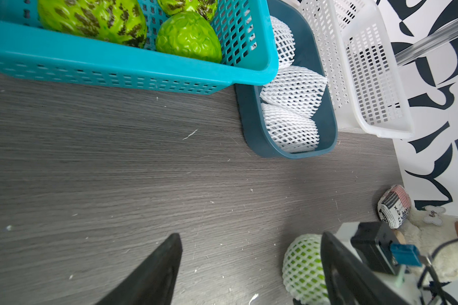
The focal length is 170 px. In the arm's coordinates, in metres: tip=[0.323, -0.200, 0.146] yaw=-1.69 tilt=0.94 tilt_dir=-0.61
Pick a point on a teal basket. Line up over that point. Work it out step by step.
Teal basket: pixel (150, 66)
Spot straight below the gripper: (188, 224)
Error right in the image: about -0.062 m
Error up in the image: about 0.100 m
Image right, in the arm's axes = (cos(yaw), sin(yaw)) = (cos(-1.69), sin(-1.69)) = (-0.119, -0.993)
Image up, in the arm's axes = (-sin(yaw), cos(yaw)) = (0.993, -0.119)
Move = error right * image right + error up * image up = -0.062 * (-0.119, -0.993) + 0.100 * (0.993, -0.119) = (0.107, 0.050) m
Goal = tip + move = (0.323, -0.200) + (0.107, 0.050) = (0.430, -0.150) m
Distance to move = sqrt(0.107^2 + 0.050^2) = 0.118 m
Already lined up (within 0.02 m)? 0.118 >= 0.02, so no
